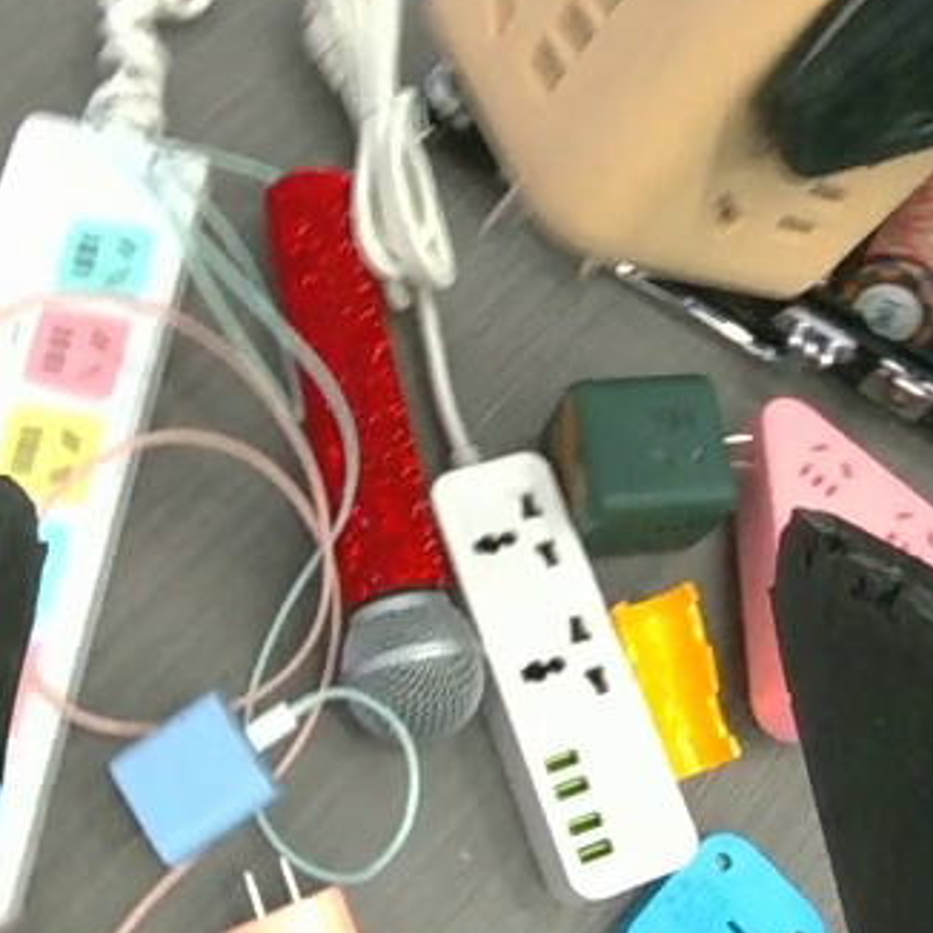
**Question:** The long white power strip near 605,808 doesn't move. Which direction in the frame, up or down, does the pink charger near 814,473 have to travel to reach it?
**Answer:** Down

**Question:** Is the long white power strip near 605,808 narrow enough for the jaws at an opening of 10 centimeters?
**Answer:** Yes

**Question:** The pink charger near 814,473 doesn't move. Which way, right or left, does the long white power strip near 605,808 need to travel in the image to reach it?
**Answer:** Right

